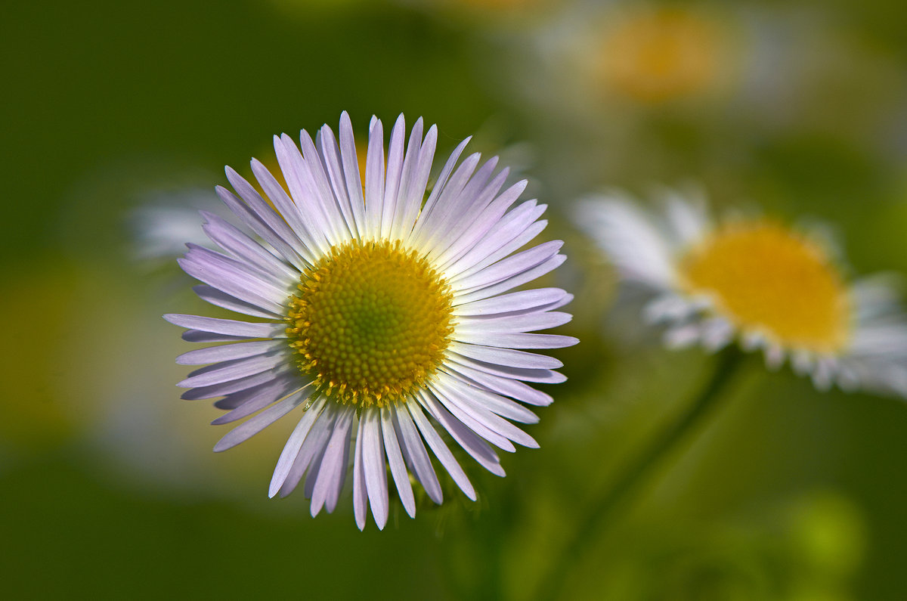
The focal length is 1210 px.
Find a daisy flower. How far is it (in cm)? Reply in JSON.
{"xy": [376, 316], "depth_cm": 6.1}
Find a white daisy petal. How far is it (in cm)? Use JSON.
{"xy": [375, 466], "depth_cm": 5.7}
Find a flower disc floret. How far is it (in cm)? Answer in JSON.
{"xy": [370, 322], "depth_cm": 6.1}
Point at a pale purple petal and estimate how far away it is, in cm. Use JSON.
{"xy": [393, 175], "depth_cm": 5.9}
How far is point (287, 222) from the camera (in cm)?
5.9
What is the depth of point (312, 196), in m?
0.059
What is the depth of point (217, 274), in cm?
5.7
